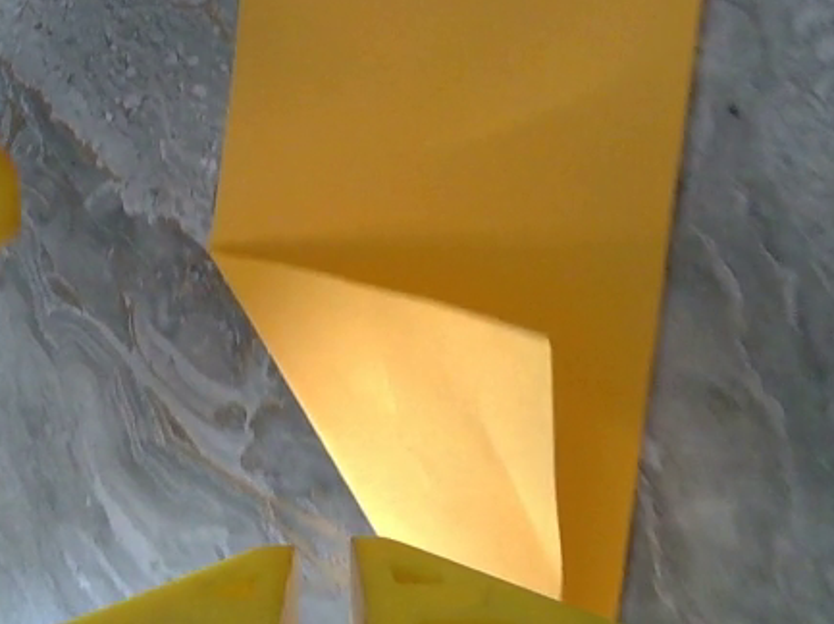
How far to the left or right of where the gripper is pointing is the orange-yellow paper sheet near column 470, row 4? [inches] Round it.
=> Right: 1 in.
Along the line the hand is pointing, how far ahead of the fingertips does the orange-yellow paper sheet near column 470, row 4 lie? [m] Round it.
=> Approx. 0.08 m.
